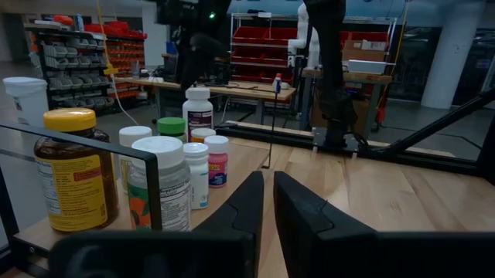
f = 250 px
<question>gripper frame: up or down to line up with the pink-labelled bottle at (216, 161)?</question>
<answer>Down</answer>
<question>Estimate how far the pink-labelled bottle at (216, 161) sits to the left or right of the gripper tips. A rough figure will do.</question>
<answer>Left 6 cm</answer>
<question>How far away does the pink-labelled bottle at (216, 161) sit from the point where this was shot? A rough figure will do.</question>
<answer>40 cm</answer>
